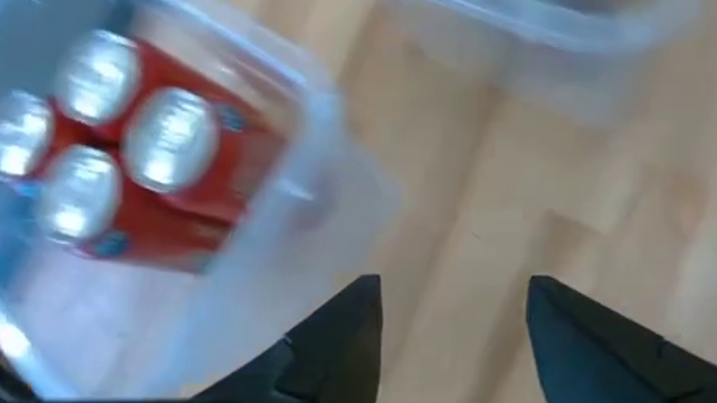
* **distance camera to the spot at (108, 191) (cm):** 27.7
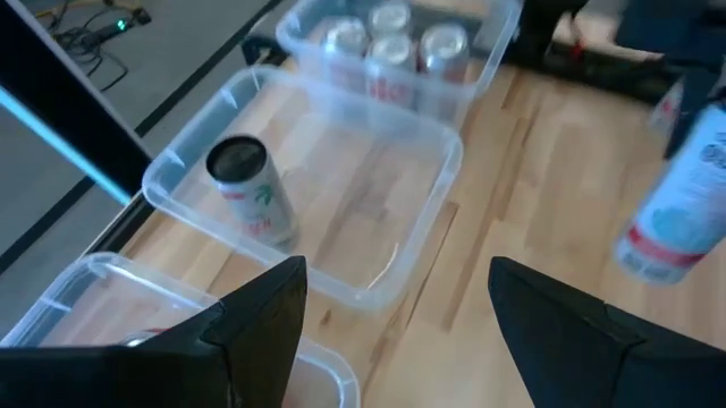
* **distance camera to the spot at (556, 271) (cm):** 42.3
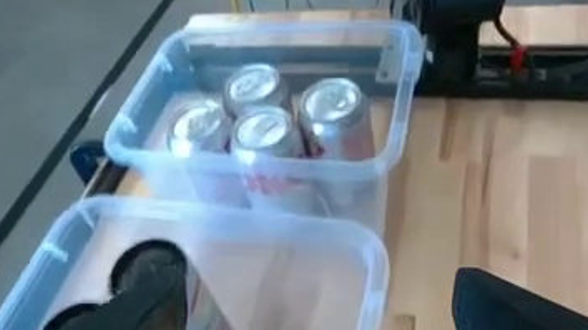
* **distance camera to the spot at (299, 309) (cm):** 48.4
